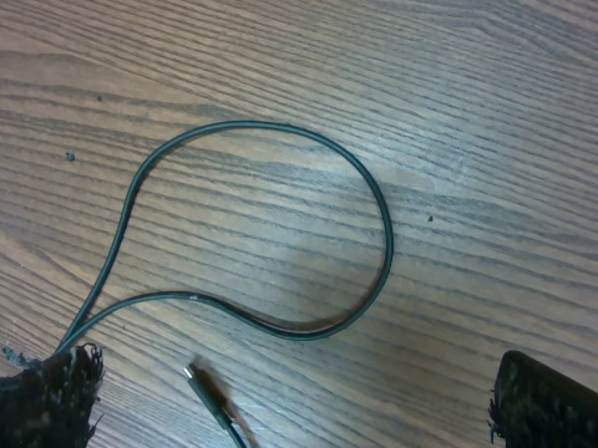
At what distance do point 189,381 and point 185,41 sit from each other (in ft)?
0.644

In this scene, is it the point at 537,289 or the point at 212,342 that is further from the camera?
the point at 212,342

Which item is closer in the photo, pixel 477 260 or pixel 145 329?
pixel 477 260

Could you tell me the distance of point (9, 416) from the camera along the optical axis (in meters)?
0.066

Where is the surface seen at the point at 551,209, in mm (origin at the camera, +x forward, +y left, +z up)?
(202, -128, 7)

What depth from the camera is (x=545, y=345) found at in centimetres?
20.4

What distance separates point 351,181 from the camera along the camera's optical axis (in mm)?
219

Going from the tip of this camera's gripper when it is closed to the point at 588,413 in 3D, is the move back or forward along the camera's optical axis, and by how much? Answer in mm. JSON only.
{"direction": "back", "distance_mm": 30}

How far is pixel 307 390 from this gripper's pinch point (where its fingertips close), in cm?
14.2

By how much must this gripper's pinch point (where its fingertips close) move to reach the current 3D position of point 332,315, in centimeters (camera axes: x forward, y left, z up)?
(12.6, -1.8, -1.6)

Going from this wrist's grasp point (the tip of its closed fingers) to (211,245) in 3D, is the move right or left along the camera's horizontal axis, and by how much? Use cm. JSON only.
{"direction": "left", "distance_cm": 5.1}

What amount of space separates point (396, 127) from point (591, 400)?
0.549 feet

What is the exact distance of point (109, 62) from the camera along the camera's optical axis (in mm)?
242

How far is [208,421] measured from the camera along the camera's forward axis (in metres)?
0.235

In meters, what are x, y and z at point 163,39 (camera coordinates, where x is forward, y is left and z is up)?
(0.236, 0.079, 0.109)

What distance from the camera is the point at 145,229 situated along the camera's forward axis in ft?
0.786

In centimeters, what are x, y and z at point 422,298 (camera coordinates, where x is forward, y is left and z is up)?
(21.3, -6.6, -3.9)

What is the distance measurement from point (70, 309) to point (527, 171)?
0.273m

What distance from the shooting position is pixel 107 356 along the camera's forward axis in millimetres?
245

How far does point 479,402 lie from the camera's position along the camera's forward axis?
0.209 metres

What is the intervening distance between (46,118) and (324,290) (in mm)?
201

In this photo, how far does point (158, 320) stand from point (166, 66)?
0.490ft

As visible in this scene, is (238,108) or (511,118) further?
(238,108)

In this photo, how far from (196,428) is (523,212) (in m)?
0.218

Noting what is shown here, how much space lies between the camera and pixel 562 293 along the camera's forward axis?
202 millimetres
